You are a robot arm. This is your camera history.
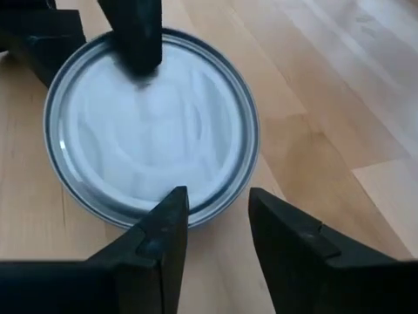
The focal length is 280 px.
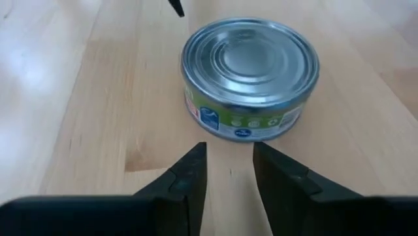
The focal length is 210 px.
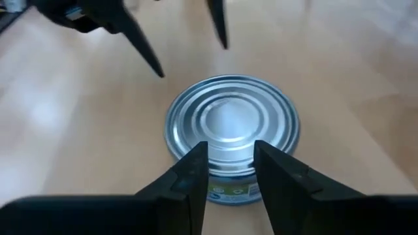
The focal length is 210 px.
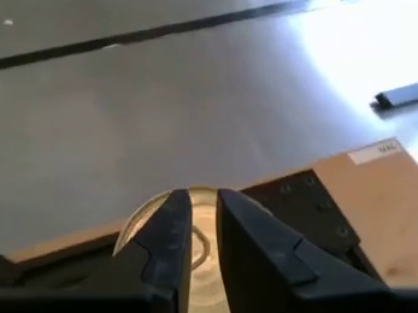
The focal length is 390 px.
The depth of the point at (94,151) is 129 centimeters.
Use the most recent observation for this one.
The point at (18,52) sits 151 centimeters from the camera.
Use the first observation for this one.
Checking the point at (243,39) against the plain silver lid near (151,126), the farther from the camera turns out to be the point at (243,39).
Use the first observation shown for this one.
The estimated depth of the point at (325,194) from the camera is 15 centimeters.
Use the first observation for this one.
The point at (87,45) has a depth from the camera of 11 centimeters.
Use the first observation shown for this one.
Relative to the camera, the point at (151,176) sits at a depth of 12 centimeters.
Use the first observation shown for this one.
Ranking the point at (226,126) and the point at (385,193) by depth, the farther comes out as the point at (385,193).
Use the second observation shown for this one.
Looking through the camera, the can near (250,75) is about 12 centimeters away.
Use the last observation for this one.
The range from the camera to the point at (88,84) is 146 centimeters.
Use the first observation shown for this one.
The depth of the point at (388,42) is 25 centimeters.
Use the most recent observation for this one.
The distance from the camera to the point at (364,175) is 33 centimeters.
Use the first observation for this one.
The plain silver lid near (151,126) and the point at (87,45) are 4 centimeters apart.
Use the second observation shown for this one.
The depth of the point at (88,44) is 20 centimeters.
